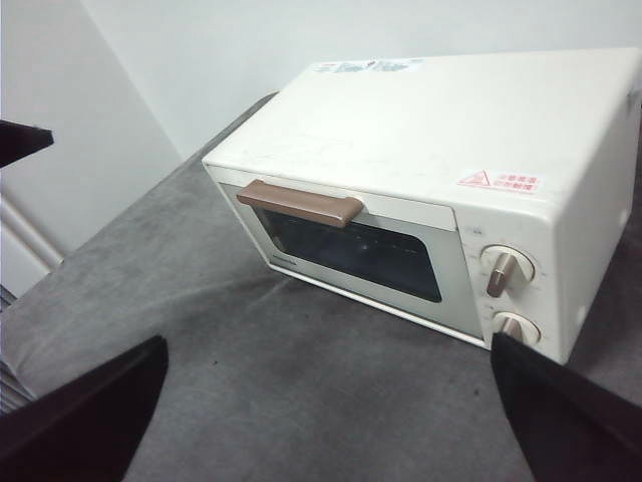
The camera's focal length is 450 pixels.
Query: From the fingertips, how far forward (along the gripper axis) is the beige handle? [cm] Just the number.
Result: 24.2
